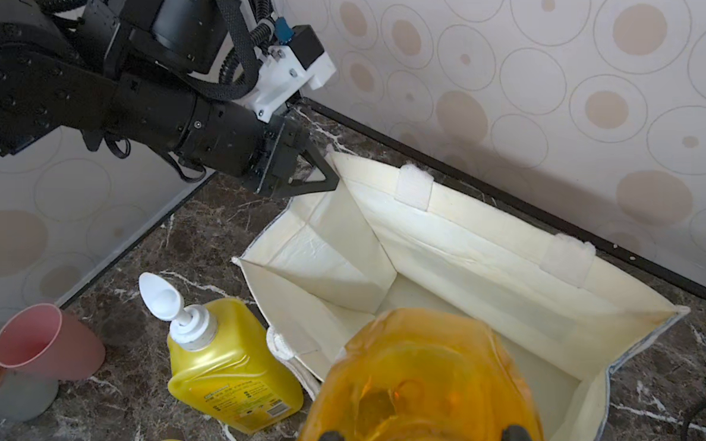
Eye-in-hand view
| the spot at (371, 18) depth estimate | 68.5 cm |
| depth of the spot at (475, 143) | 71.4 cm |
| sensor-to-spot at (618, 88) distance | 47.4 cm |
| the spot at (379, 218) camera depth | 44.5 cm |
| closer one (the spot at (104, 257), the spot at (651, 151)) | The spot at (651, 151) |
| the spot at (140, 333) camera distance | 67.9 cm |
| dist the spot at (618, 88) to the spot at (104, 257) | 89.7 cm |
